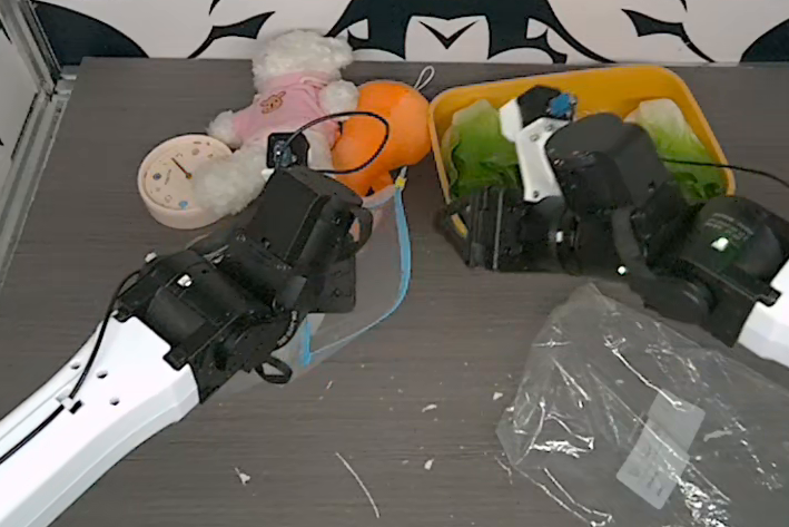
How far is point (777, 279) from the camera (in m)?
0.500
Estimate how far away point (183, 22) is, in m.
1.206
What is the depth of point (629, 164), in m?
0.537
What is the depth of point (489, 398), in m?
0.919
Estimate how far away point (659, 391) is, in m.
0.901
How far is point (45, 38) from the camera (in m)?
1.222
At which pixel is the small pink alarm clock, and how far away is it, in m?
(167, 193), 1.051 m
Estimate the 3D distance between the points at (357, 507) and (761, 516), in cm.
40.0
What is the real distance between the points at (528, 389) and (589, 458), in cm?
9.1
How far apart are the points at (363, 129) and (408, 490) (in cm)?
43.9
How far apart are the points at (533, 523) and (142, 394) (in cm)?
51.4
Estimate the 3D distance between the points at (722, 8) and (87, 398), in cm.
102.6
